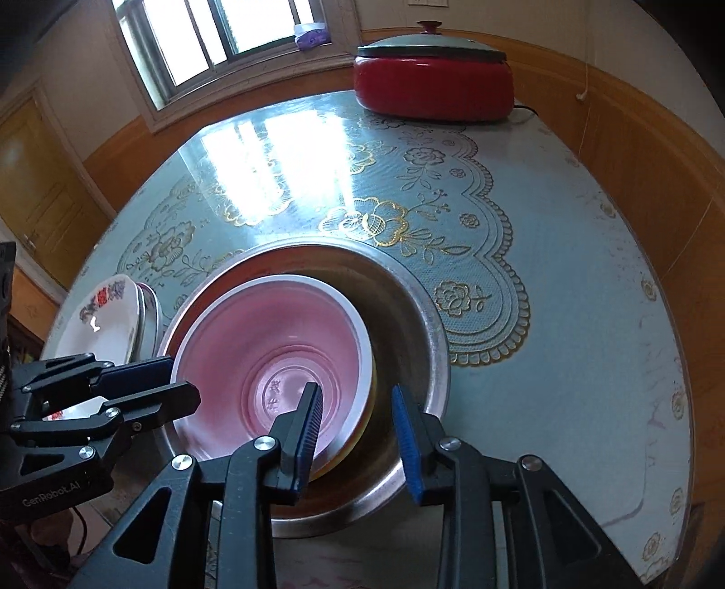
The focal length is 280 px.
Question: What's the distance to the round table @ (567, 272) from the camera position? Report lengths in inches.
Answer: 7.9 in

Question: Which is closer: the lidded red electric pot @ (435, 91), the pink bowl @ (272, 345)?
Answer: the pink bowl

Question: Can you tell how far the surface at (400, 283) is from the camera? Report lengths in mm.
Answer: 151 mm

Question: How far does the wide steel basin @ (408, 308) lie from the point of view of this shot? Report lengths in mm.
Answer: 146 mm

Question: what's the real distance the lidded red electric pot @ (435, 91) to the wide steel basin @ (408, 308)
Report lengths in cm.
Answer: 42.4 cm

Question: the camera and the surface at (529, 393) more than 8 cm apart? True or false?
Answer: true

